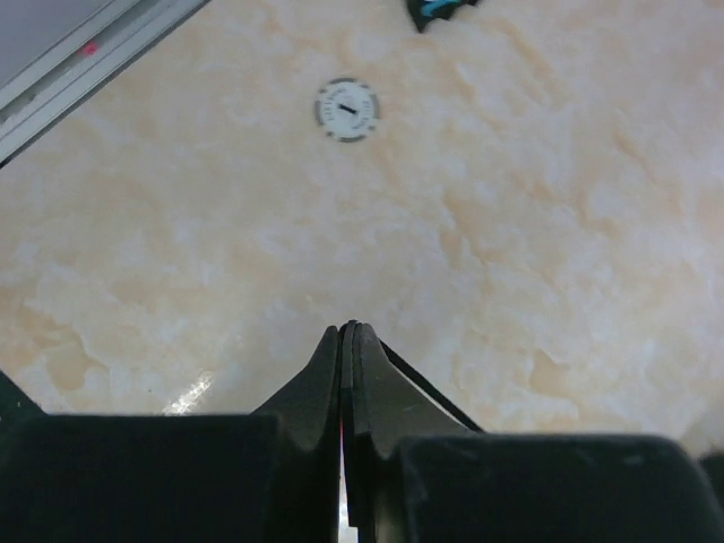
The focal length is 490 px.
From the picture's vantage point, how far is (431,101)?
318mm

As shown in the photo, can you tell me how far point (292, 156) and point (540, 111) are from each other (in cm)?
17.1

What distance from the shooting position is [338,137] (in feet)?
1.002

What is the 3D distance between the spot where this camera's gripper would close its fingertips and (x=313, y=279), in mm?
159

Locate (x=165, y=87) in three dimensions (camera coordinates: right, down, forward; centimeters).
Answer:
(-11.7, -11.0, 28.8)

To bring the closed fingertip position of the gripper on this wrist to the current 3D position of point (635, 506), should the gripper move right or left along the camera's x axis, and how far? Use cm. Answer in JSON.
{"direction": "right", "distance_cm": 2.1}

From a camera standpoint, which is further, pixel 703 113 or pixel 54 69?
pixel 703 113

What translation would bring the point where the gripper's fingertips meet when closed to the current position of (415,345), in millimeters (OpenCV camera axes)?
(38, 29, 169)

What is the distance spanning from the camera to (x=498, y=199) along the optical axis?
1.073ft

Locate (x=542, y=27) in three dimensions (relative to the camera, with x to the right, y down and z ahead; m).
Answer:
(0.122, -0.165, 0.332)

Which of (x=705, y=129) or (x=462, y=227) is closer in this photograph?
(x=462, y=227)

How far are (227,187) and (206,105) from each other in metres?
0.051

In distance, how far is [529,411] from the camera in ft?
1.094

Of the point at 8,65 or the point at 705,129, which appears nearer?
the point at 8,65

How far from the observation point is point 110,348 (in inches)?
11.18

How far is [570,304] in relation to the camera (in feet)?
1.109

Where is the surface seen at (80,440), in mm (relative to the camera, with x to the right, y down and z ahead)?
(-19, 11, 32)

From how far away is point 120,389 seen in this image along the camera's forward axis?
0.285m

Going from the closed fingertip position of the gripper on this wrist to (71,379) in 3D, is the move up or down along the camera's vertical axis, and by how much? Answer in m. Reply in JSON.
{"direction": "down", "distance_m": 0.044}

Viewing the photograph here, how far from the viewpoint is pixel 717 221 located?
359 millimetres

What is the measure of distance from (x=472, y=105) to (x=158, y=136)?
19.9 cm

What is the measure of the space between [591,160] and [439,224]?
11.9 centimetres

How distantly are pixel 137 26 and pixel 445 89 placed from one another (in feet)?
0.638

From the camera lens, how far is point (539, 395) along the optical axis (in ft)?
1.097

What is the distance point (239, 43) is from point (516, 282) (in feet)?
0.766
